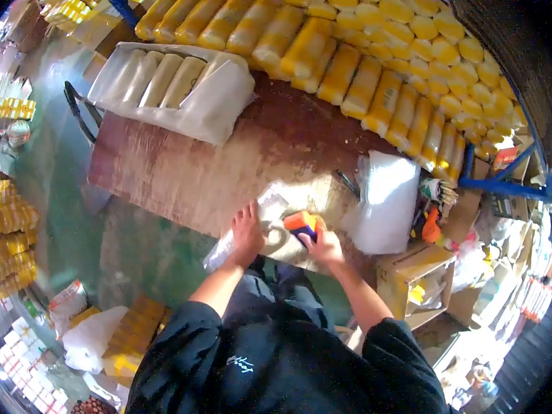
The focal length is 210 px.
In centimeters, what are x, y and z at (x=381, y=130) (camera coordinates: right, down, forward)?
(37.1, -26.5, 64.0)

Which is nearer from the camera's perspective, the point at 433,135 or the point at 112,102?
the point at 112,102

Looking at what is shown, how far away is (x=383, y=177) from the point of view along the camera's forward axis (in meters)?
0.658

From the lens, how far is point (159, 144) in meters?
0.637

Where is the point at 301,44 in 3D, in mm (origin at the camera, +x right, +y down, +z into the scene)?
(83, -470, 483)

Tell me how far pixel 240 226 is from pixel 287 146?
299 mm

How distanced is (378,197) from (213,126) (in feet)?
1.834

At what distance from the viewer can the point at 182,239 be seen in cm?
150.1

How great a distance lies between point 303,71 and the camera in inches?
21.13

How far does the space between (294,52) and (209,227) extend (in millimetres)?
627

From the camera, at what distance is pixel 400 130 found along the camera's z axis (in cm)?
63.5

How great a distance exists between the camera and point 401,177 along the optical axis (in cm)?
66.8

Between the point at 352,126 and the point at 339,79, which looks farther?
the point at 352,126

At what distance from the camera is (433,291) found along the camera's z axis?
60.3 centimetres

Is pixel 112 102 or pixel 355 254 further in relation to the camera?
pixel 355 254

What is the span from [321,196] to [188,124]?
47.7 cm

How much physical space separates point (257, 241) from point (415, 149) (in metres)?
0.657

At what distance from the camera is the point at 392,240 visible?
27.74 inches

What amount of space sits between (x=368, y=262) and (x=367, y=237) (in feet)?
0.497

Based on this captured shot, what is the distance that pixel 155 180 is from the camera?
0.657 m

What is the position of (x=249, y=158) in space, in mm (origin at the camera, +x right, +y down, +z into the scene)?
(-84, -157, 669)
